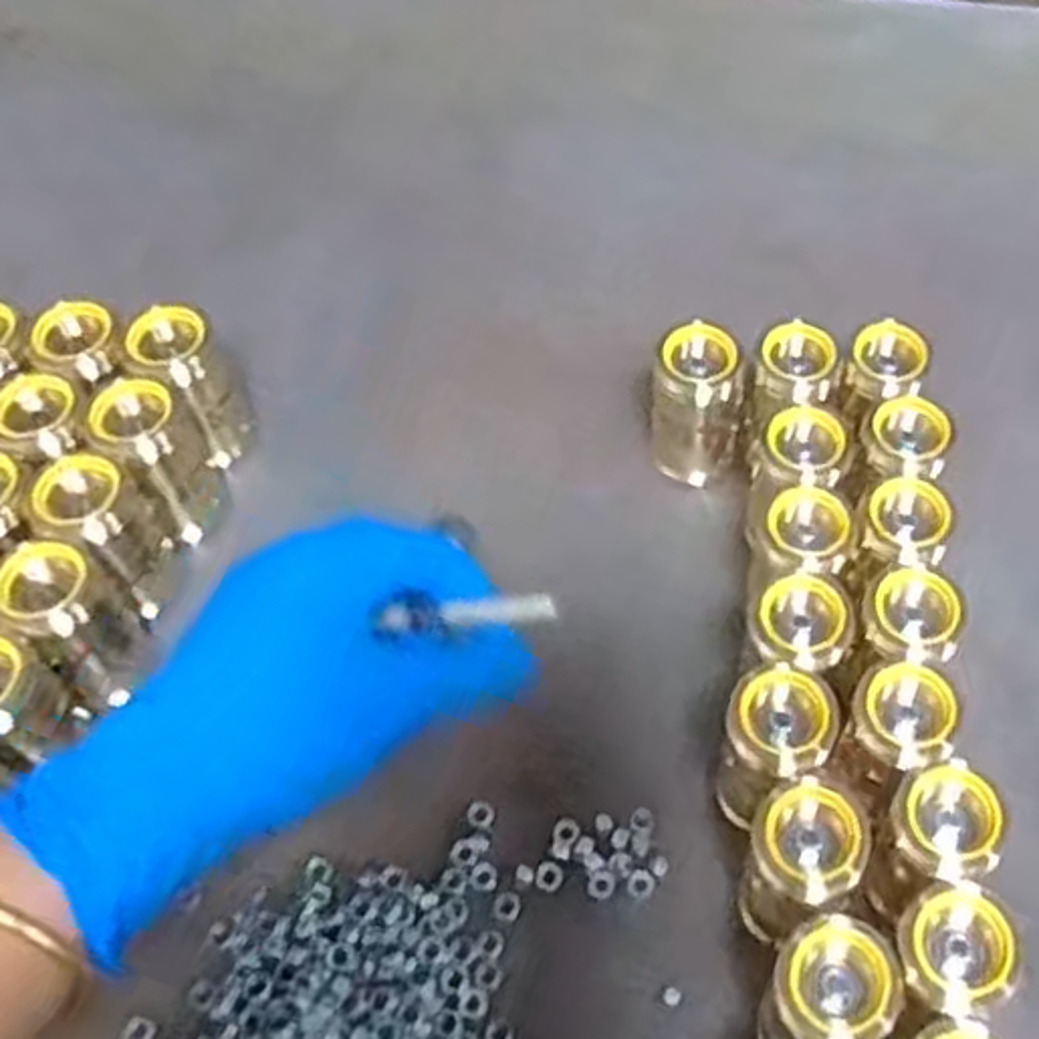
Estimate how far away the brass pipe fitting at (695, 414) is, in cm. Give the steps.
Opposite edges: (703, 320), (686, 486)
True size ≈ 6.1 cm
Size in pixels = √((703 - 686)² + (486 - 320)²) = 167 px
Focal length ≈ 1260 px
Depth = focal length × true size / size in pixels = 1260 × 6.1 / 167 = 46.0 cm
